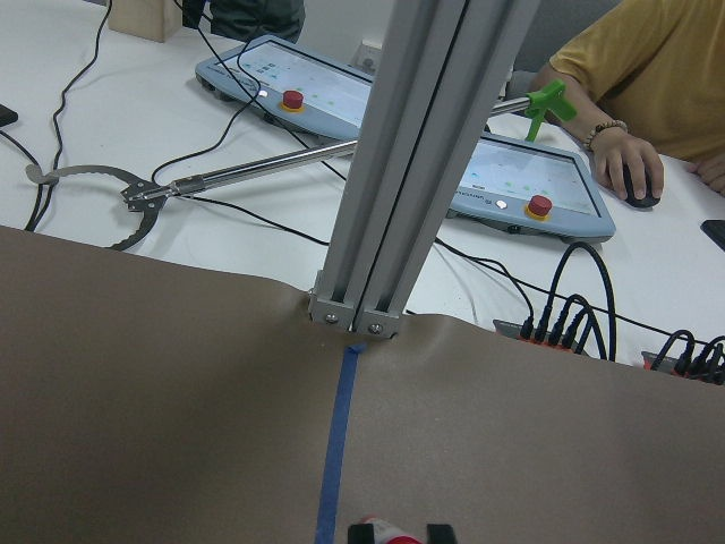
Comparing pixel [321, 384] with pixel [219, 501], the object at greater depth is pixel [321, 384].
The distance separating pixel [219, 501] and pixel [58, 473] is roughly 8.4 centimetres.
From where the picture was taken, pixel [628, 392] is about 41.2 centimetres away.
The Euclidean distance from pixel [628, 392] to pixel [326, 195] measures 42.3 centimetres.
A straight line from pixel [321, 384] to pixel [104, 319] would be 15.0 centimetres long.
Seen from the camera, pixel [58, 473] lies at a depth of 27.4 centimetres.
